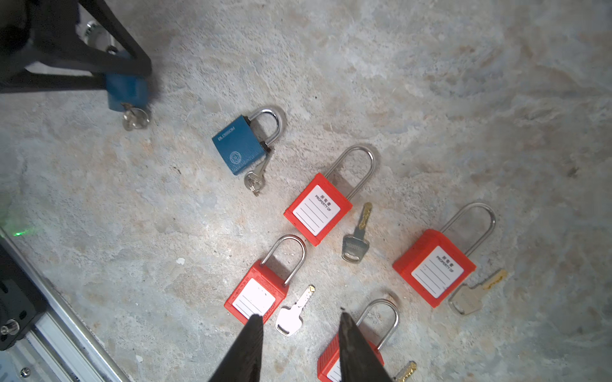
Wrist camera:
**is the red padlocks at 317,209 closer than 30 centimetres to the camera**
Yes

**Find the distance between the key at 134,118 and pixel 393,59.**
24.1 centimetres

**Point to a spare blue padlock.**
240,149

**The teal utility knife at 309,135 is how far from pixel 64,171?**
Teal utility knife not found

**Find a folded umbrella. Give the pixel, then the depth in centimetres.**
Not found

